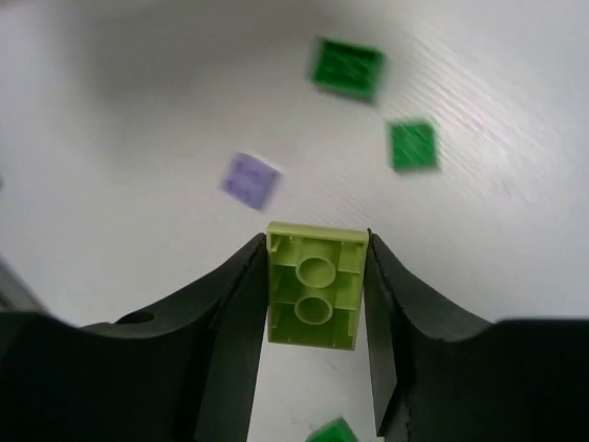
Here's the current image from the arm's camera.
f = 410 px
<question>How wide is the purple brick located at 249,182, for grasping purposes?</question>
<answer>3.5 centimetres</answer>
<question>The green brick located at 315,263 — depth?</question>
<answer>13.7 centimetres</answer>
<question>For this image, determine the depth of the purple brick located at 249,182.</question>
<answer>30.2 centimetres</answer>
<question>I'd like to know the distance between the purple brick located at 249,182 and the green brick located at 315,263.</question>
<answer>17.8 centimetres</answer>
